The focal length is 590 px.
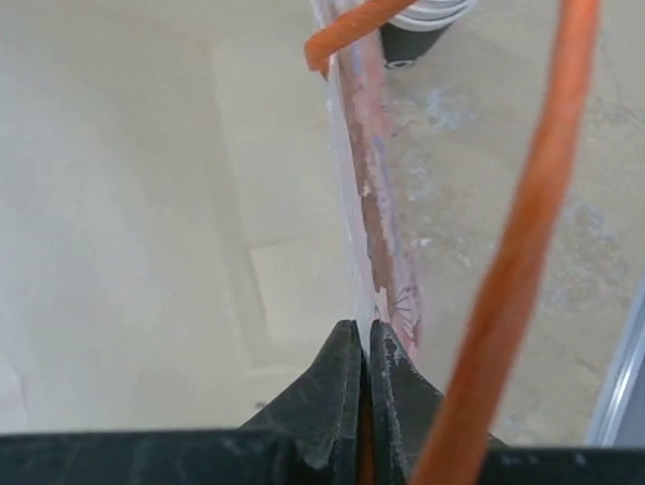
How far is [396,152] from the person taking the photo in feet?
1.535

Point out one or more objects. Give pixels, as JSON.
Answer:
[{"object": "bag", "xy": [107, 197]}]

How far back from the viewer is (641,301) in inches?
18.64

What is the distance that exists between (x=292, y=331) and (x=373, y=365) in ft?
1.019

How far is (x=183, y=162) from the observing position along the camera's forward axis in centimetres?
40.4

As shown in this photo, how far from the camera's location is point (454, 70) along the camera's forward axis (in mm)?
482

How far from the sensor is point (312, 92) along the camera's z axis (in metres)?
0.416

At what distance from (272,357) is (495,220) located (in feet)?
0.685

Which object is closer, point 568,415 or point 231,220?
point 231,220

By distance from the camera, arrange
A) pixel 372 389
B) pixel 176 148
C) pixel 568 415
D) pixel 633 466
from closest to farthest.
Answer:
pixel 633 466 < pixel 372 389 < pixel 176 148 < pixel 568 415

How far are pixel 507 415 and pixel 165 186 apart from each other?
1.013 ft

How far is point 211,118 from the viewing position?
412 mm

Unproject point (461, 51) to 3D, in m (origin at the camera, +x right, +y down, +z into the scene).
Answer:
(0.116, -0.159, 0.484)

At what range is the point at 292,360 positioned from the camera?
415 mm

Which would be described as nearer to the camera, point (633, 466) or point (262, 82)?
point (633, 466)

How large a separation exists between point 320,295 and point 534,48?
0.283 metres

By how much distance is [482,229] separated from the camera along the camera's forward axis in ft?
1.528

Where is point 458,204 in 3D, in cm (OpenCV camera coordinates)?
(11.0, -3.1, 46.7)
